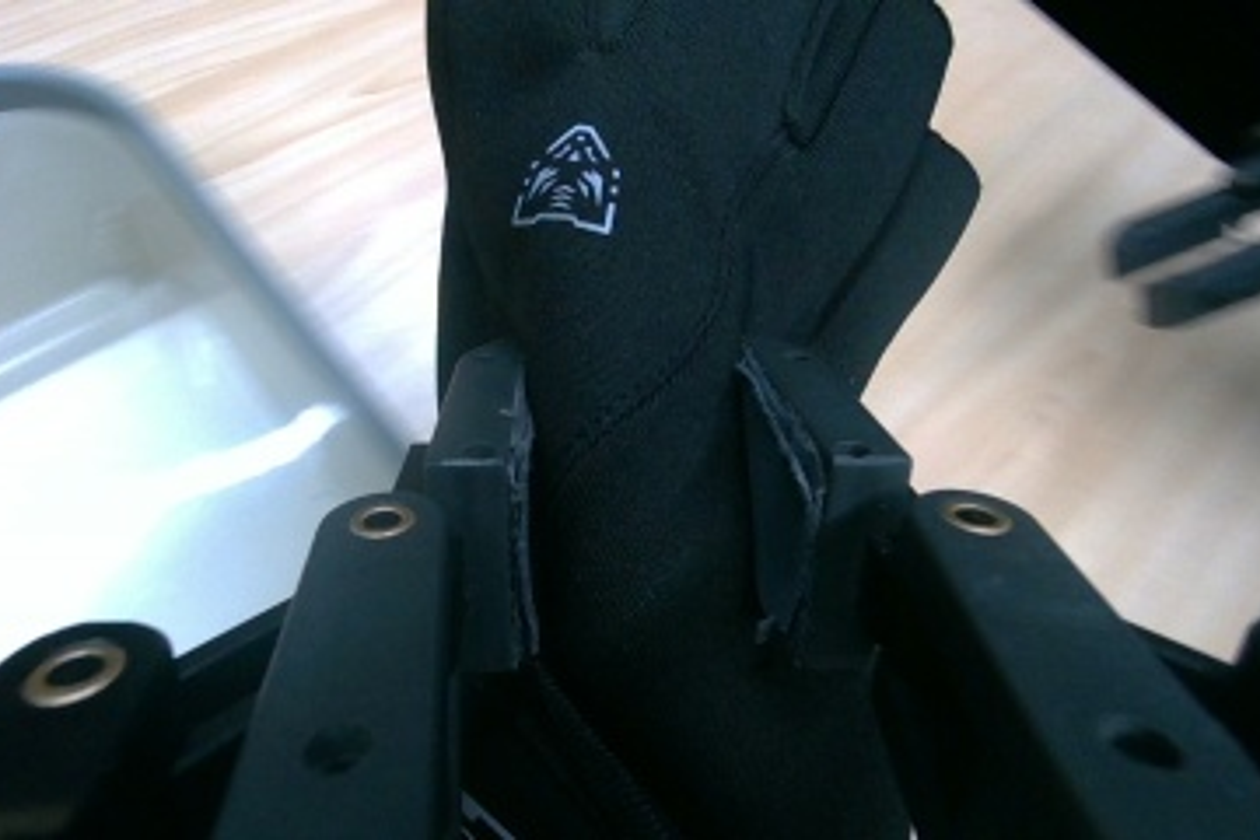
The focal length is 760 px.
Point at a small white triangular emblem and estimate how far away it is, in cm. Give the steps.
Position in the image: (572, 180)
Edge pixels: (526, 172), (620, 181)
Span in the image = √((620 - 526)² + (181 - 172)²) = 94 px
Real span ≈ 1.2 cm
Distance from the camera = focal length · real span / span in the image = 760 · 1.2 / 94 = 9.7 cm
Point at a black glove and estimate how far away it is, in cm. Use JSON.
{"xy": [680, 264], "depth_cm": 9.2}
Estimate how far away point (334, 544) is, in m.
0.069
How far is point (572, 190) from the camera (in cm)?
9.2
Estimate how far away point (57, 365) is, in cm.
25.8
